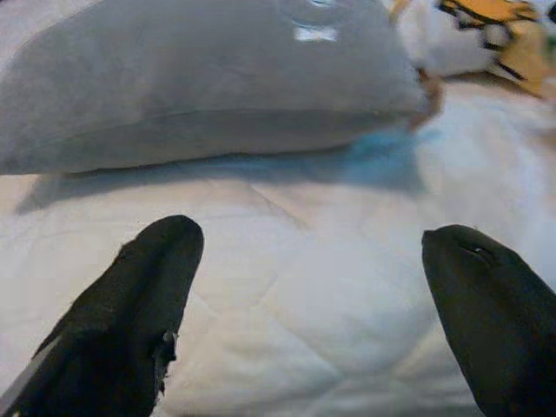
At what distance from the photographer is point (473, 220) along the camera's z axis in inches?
11.43

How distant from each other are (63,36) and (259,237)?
23.2 centimetres

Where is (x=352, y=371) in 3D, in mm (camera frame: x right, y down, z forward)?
(52, 119, 262)

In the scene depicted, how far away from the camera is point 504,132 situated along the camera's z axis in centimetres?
33.5

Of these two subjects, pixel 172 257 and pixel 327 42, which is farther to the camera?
pixel 327 42

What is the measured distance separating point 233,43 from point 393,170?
0.176 meters

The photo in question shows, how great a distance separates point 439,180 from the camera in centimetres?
31.4

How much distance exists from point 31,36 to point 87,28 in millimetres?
61

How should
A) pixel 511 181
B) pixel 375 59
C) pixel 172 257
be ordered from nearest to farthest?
pixel 172 257 → pixel 375 59 → pixel 511 181

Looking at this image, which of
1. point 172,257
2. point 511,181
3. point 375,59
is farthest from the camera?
point 511,181

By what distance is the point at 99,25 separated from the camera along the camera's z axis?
28.5cm

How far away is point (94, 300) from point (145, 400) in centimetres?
2.2

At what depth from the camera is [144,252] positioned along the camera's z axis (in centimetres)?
7.6

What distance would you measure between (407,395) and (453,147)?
0.220m

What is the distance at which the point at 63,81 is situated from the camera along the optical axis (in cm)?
28.3

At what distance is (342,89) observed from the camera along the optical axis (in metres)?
0.241

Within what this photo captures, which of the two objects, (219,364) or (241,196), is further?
(241,196)

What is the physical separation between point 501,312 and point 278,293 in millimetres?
220

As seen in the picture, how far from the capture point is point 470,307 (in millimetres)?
78

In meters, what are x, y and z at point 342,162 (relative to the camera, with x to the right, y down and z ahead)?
(0.058, -0.046, 0.340)

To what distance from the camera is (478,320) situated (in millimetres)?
75

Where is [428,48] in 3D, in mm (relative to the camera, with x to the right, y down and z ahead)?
(155, -171, 371)
